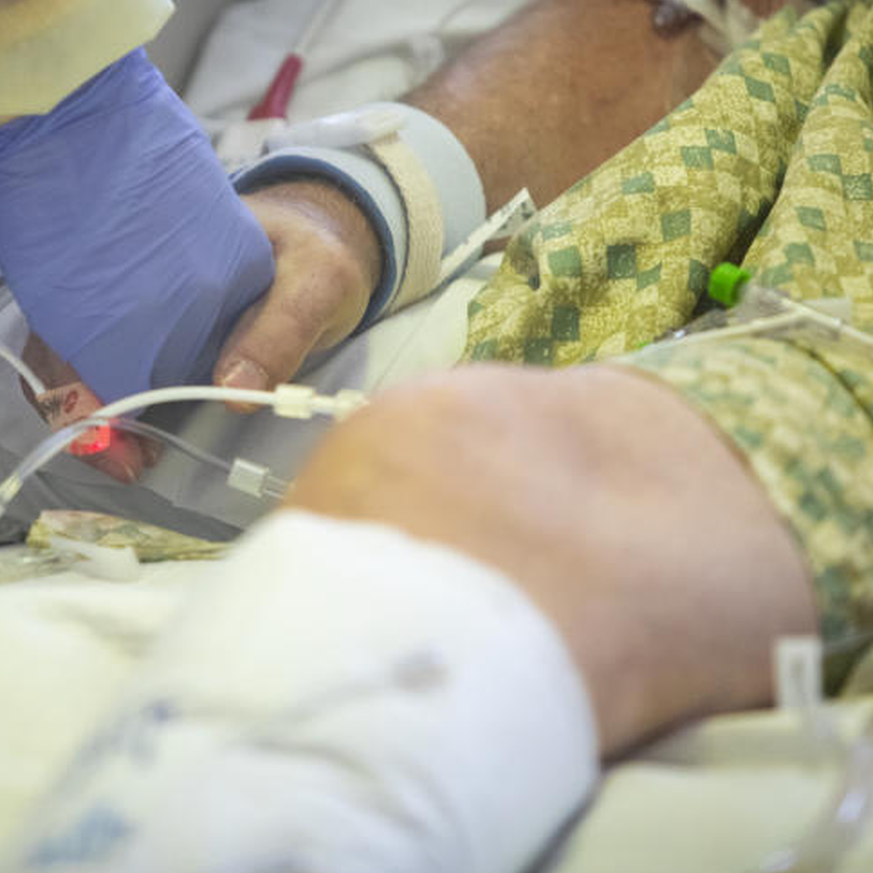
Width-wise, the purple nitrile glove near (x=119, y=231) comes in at 3.7 inches.
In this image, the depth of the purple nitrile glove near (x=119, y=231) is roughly 35.2 inches.
